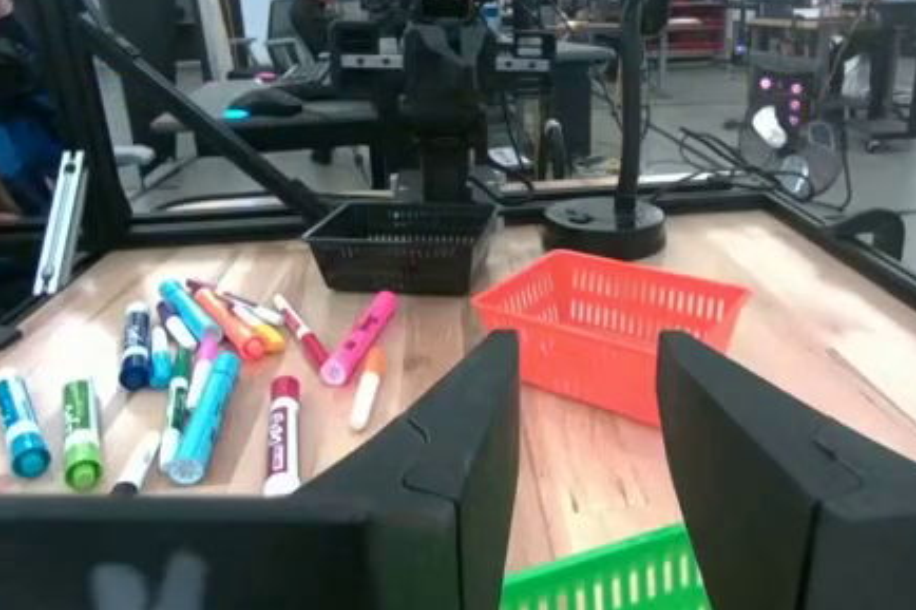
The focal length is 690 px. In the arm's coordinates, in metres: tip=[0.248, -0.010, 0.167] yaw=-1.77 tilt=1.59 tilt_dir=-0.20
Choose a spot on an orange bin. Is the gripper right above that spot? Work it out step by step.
Orange bin: pixel (589, 307)
Going straight down, the gripper lands: below the picture
Offset right in the picture: about 0.042 m
Offset up in the picture: about 0.378 m
Picture right, in the arm's axes = (cos(yaw), sin(yaw)) = (cos(-1.77), sin(-1.77)) = (-0.198, -0.980)
Picture up, in the arm's axes = (-sin(yaw), cos(yaw)) = (0.980, -0.198)
Move = offset right * picture right + offset up * picture up = 0.042 * (-0.198, -0.980) + 0.378 * (0.980, -0.198) = (0.362, -0.116) m
Goal = tip + move = (0.248, -0.010) + (0.362, -0.116) = (0.610, -0.126) m
Length of the move = sqrt(0.362^2 + (-0.116)^2) = 0.380 m
Lined up (within 0.02 m)? 0.380 >= 0.02, so no
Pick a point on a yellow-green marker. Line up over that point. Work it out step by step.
Yellow-green marker: pixel (79, 391)
Going straight down, the gripper lands: below the picture
Offset right in the picture: about -0.285 m
Offset up in the picture: about 0.270 m
Picture right, in the arm's axes = (cos(yaw), sin(yaw)) = (cos(-1.77), sin(-1.77)) = (-0.198, -0.980)
Picture up, in the arm's axes = (-sin(yaw), cos(yaw)) = (0.980, -0.198)
Move = offset right * picture right + offset up * picture up = -0.285 * (-0.198, -0.980) + 0.270 * (0.980, -0.198) = (0.321, 0.226) m
Goal = tip + move = (0.248, -0.010) + (0.321, 0.226) = (0.569, 0.216) m
Length of the move = sqrt(0.321^2 + 0.226^2) = 0.393 m
Lined up to begin with (within 0.02 m)? 0.393 >= 0.02, so no
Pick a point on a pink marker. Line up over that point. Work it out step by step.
Pink marker: pixel (336, 370)
Going straight down, the gripper lands: below the picture
Offset right in the picture: about -0.133 m
Offset up in the picture: about 0.307 m
Picture right, in the arm's axes = (cos(yaw), sin(yaw)) = (cos(-1.77), sin(-1.77)) = (-0.198, -0.980)
Picture up, in the arm's axes = (-sin(yaw), cos(yaw)) = (0.980, -0.198)
Move = offset right * picture right + offset up * picture up = -0.133 * (-0.198, -0.980) + 0.307 * (0.980, -0.198) = (0.327, 0.070) m
Goal = tip + move = (0.248, -0.010) + (0.327, 0.070) = (0.575, 0.060) m
Length of the move = sqrt(0.327^2 + 0.070^2) = 0.334 m
Lined up to begin with (within 0.02 m)? 0.334 >= 0.02, so no
